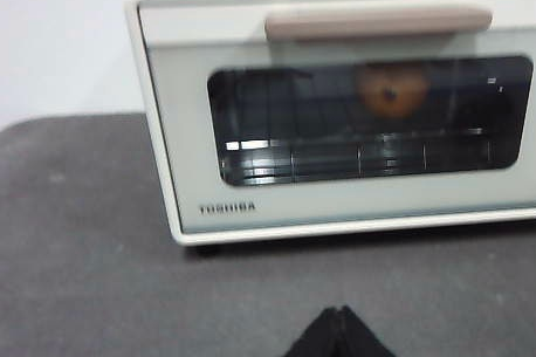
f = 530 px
Input: What length does the bar handle have?
A. 0.135 metres B. 0.079 metres
Output: A.
Input: Say which is more distant from the camera: the potato or the bar handle.
A. the bar handle B. the potato
Output: B.
